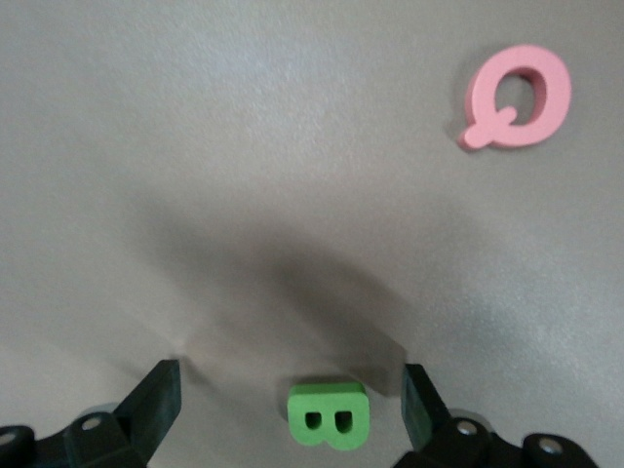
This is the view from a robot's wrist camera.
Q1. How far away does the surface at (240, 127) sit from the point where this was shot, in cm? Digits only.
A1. 13.6

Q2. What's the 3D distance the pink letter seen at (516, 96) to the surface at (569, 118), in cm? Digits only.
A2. 2.1

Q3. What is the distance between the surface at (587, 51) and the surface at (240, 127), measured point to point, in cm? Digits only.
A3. 12.4

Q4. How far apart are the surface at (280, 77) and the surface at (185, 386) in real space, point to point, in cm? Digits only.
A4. 12.5

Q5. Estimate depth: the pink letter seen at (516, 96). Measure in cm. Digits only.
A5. 13.3

